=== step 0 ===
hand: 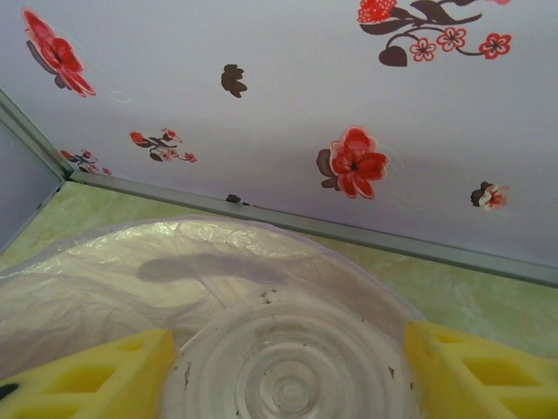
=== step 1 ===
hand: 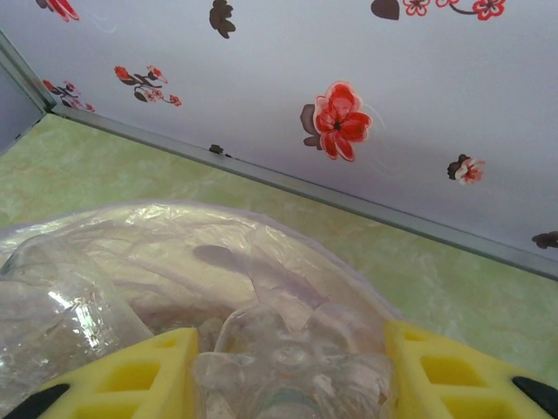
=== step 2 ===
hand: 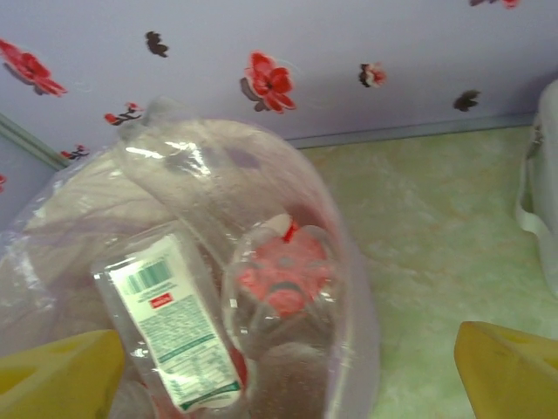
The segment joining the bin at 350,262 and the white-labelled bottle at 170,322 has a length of 5 inches.
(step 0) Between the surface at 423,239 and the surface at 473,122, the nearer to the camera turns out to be the surface at 473,122.
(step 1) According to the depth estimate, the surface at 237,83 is 17 inches from the camera.
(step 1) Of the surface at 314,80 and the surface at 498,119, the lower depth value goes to the surface at 498,119.
